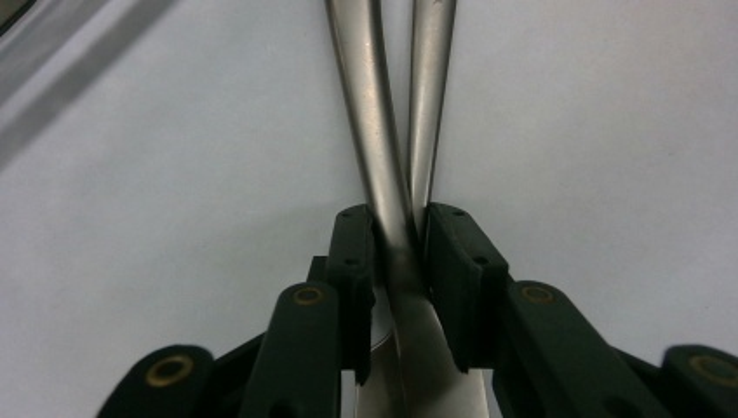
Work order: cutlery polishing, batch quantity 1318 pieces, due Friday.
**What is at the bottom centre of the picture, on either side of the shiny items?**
Those are the black jaws of your gripper.

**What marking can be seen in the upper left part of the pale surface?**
Dark diagonal shadow bands

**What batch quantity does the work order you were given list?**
The work order lists a batch quantity of 1318 pieces.

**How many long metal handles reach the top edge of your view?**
Two long metal handles reach the top edge.

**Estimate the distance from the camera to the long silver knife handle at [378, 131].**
Its depth is about 9.0 centimeters.

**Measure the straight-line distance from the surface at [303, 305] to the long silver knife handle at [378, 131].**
They're about 4.5 centimeters apart.

